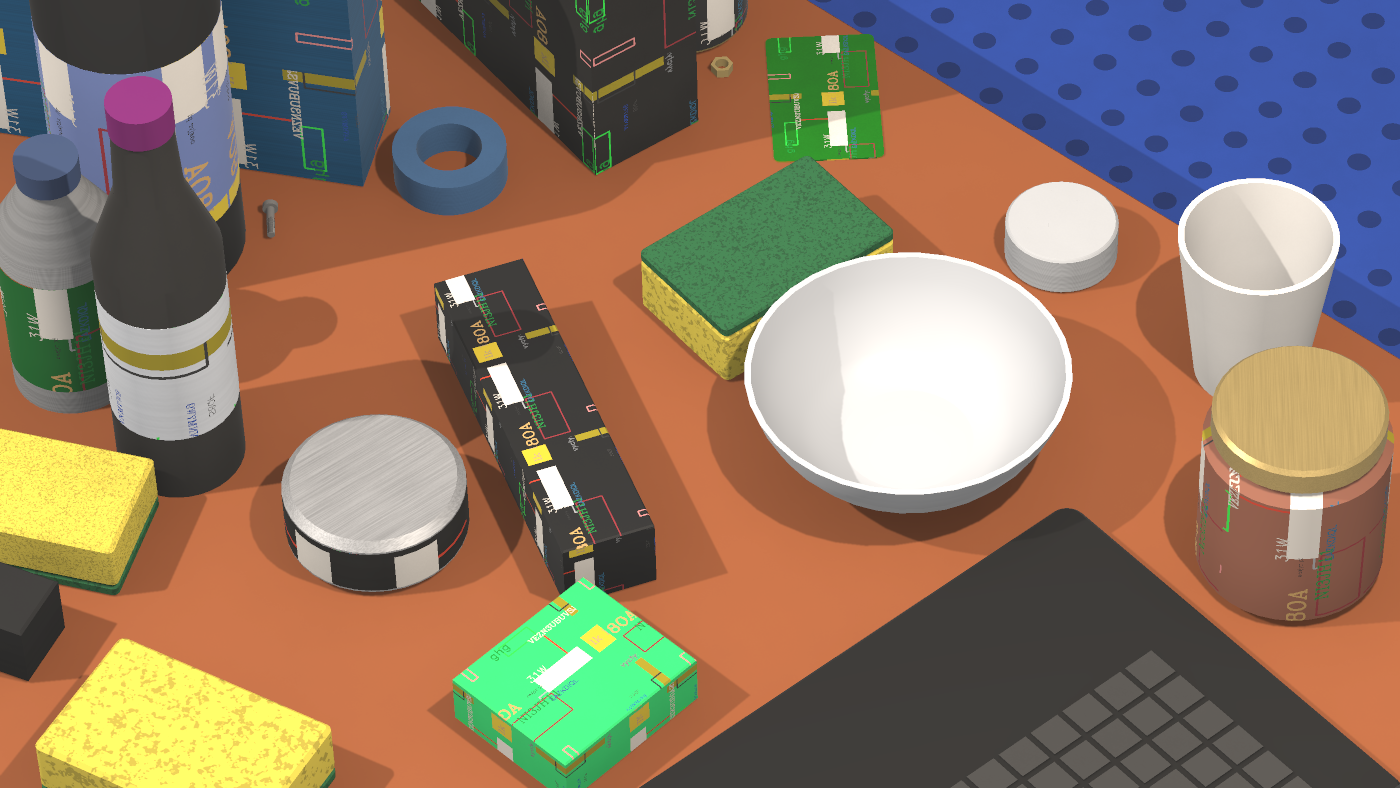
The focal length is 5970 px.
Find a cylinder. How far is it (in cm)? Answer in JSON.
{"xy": [1061, 236], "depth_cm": 284.4}
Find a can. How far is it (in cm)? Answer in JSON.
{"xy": [375, 502], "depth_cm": 272.3}
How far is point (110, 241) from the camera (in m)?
2.67
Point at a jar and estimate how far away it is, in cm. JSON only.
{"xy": [1294, 483], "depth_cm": 263.9}
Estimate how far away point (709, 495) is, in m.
2.77
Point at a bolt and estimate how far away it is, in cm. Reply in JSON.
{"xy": [270, 212], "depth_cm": 288.8}
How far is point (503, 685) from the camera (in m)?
2.66
